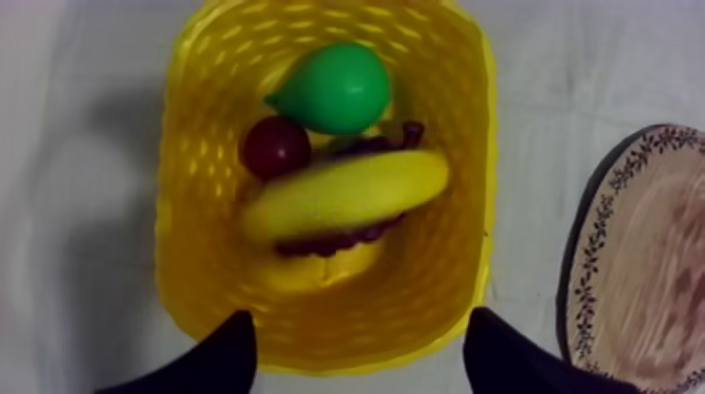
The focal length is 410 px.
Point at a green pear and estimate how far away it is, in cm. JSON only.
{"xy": [338, 88], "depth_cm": 26.7}
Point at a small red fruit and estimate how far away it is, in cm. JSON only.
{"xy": [275, 147], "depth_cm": 28.0}
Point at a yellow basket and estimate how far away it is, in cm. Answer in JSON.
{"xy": [189, 262], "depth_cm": 23.6}
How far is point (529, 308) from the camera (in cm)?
34.7
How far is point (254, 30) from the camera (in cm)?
25.3
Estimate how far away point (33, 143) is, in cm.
32.8
